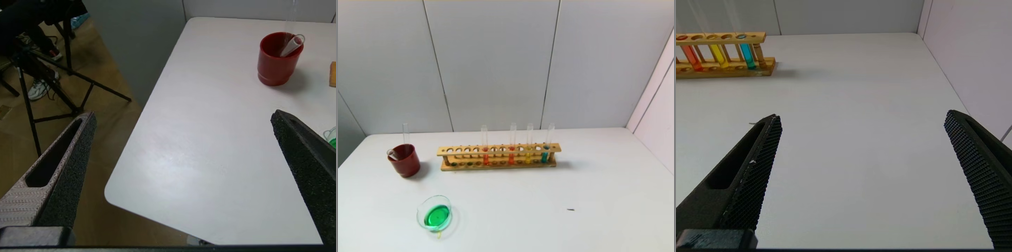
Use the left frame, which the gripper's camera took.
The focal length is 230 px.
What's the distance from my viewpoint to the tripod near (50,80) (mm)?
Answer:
1379
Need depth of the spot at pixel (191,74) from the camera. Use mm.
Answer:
584
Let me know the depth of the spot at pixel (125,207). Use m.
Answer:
0.45
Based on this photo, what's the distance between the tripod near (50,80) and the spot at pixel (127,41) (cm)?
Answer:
71
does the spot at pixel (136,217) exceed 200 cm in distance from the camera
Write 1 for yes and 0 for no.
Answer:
0
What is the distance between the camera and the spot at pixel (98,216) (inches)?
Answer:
49
